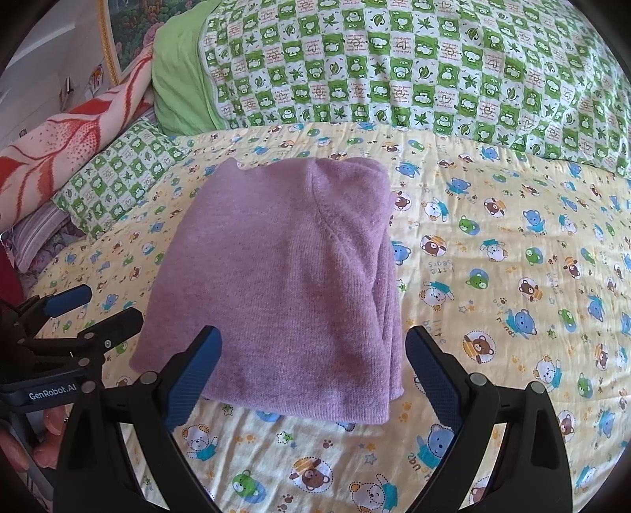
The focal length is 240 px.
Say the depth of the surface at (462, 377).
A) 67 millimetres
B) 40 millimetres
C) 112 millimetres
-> A
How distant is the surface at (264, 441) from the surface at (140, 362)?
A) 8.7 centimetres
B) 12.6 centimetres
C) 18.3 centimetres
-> B
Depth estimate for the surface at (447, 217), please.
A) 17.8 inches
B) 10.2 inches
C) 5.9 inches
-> B
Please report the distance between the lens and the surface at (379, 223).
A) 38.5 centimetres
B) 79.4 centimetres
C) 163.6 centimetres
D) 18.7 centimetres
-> D
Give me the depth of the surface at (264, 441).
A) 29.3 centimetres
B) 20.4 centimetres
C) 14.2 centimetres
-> C
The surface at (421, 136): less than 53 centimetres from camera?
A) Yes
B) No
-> A
